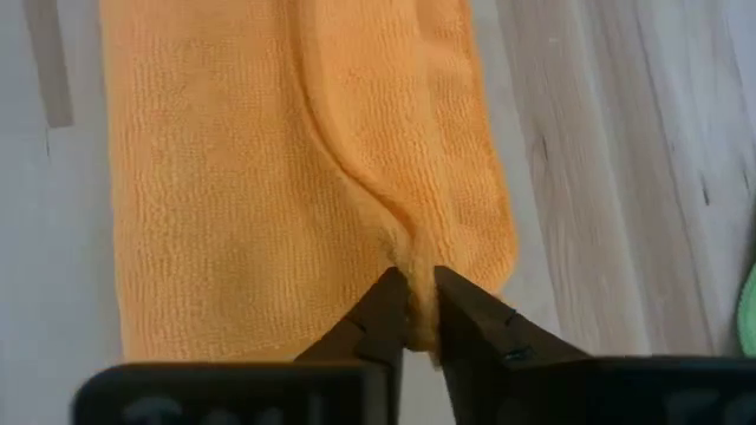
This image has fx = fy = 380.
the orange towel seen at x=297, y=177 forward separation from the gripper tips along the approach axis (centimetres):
3.4
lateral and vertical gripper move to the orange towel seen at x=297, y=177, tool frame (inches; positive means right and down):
-1.5, -0.8
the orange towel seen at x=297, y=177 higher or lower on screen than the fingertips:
higher
